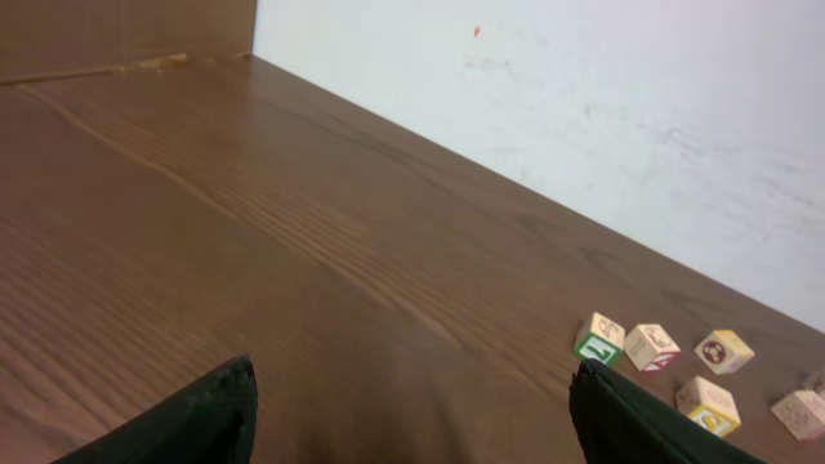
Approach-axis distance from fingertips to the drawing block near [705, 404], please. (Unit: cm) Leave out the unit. 16.0
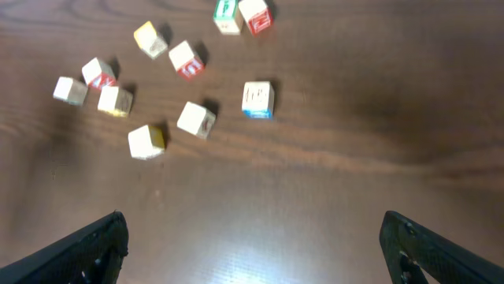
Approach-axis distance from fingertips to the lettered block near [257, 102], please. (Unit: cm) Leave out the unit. 19.9
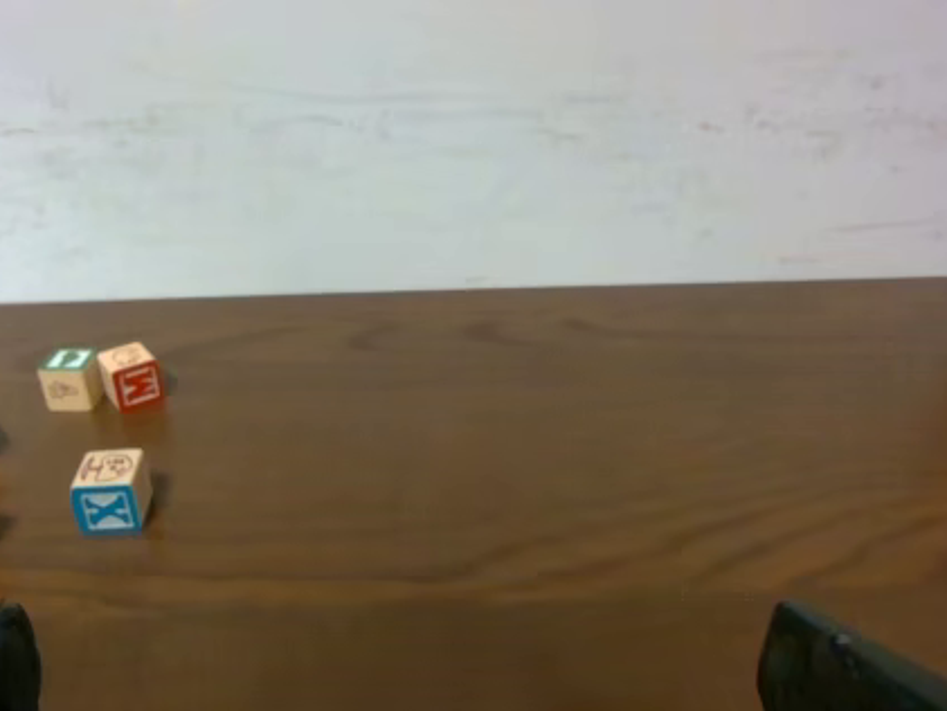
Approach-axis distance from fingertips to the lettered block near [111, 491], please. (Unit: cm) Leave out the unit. 22.8
